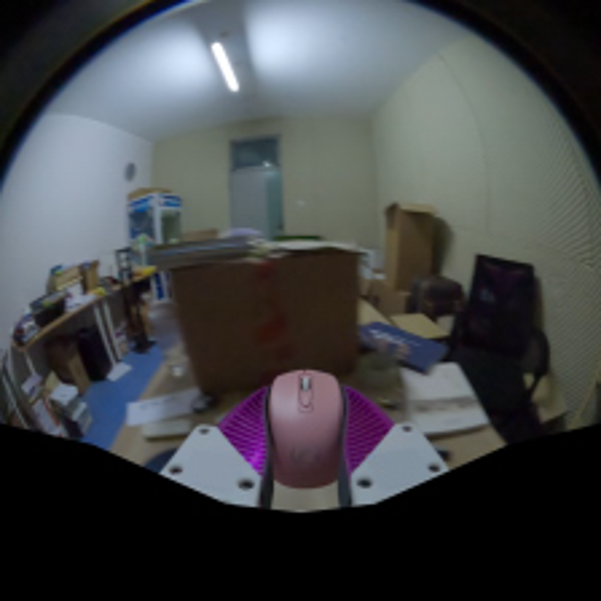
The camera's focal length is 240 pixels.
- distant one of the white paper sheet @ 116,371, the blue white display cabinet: The blue white display cabinet
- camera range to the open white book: 40.9 cm
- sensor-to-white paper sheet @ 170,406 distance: 46.3 cm
